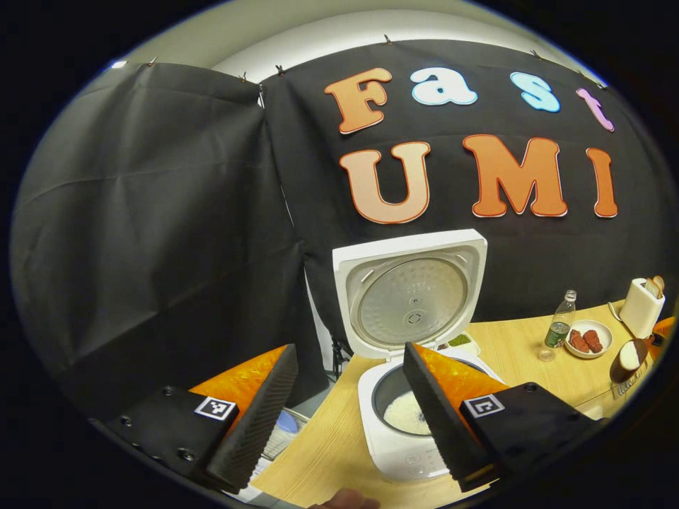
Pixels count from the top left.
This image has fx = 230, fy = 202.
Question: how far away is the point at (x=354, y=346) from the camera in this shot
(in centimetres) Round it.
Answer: Around 35 cm.

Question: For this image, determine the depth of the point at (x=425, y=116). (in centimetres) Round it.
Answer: 58 cm or so.

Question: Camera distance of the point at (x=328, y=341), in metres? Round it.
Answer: 1.15 m, roughly.

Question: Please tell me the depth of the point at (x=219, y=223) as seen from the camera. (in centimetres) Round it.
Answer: Its depth is about 63 cm.

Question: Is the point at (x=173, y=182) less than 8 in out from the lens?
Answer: Nope

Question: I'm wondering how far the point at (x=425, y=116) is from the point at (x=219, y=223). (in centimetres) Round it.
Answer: That's roughly 78 cm.

